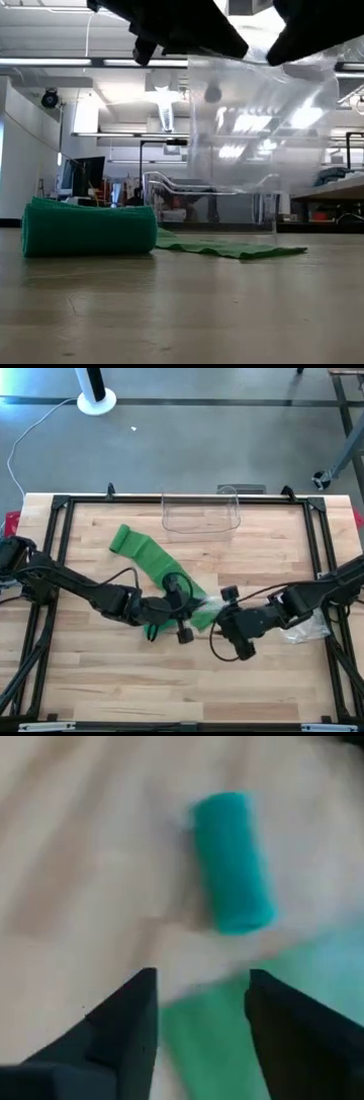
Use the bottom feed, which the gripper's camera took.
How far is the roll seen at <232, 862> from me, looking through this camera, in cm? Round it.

28 cm

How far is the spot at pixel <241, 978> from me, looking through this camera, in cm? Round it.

29 cm

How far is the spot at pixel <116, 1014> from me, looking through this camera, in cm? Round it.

8 cm

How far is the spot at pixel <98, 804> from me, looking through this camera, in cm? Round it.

31 cm

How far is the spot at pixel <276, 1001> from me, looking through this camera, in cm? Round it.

8 cm

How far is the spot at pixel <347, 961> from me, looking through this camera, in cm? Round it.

32 cm

